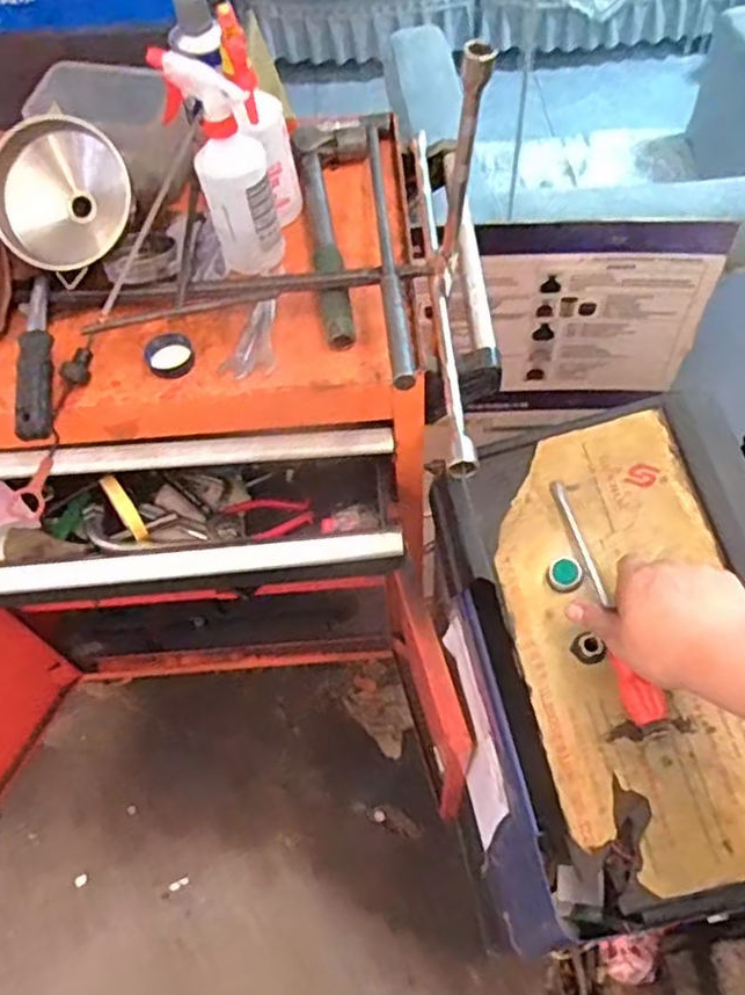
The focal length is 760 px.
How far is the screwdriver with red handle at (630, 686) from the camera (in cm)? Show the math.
Endpoints: (550, 485), (665, 722)
Real size ≈ 23.3 cm
Size in the image = sqrt((665 - 550)^2 + (722 - 485)^2) = 263 px
Depth = focal length * real size / size in the image = 760 * 23.3 / 263 = 67.3 cm
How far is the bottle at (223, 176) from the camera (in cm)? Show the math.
Endpoints: (191, 57), (256, 276)
Real size ≈ 22.8 cm
Size in the image = sqrt((256 - 191)^2 + (276 - 57)^2) = 228 px
Depth = focal length * real size / size in the image = 760 * 22.8 / 228 = 76.0 cm
